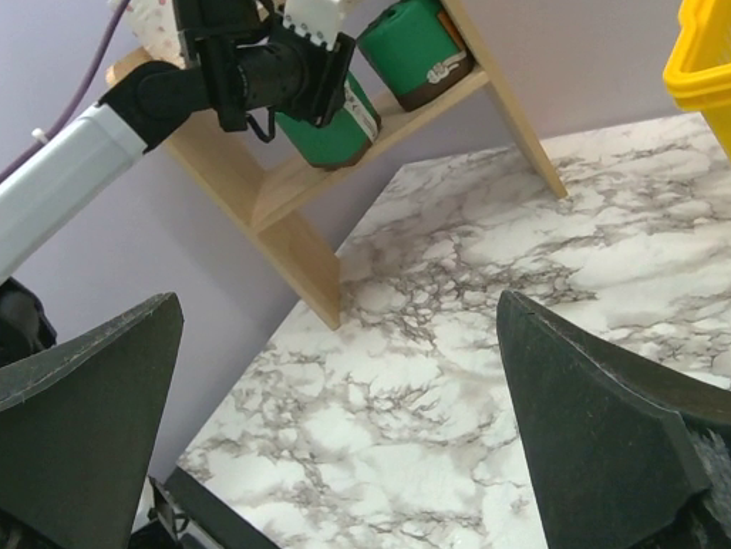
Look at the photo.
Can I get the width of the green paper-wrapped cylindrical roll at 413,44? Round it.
It measures about 11cm.
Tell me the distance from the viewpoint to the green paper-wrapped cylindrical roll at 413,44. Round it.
67cm or so.
